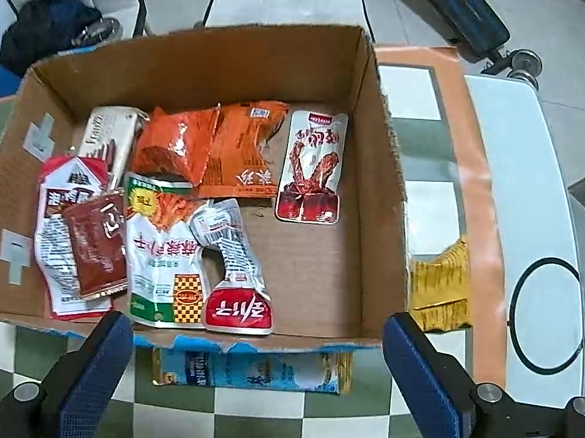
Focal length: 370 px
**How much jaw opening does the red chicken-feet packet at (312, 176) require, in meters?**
roughly 0.055 meters

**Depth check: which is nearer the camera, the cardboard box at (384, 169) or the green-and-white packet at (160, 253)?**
The cardboard box.

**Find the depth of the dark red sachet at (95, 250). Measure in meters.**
Around 0.308 meters.

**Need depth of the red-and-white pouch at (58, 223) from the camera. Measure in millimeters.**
320 millimeters.

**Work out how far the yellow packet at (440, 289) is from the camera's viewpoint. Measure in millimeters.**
Close to 281 millimeters.

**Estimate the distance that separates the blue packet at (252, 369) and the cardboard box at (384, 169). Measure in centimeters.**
Approximately 19.1 centimeters.

